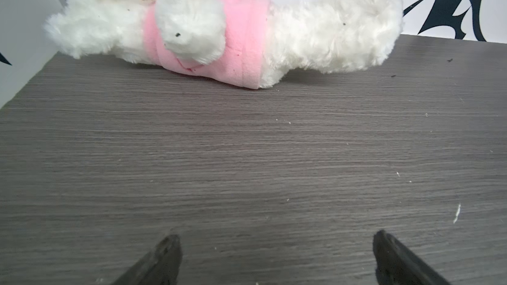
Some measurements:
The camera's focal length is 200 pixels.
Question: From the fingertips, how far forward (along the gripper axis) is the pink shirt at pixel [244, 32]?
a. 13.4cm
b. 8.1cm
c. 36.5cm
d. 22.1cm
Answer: a

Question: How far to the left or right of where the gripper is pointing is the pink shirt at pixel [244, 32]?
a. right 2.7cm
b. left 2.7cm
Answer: b

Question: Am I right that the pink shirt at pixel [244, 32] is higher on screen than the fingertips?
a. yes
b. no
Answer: a

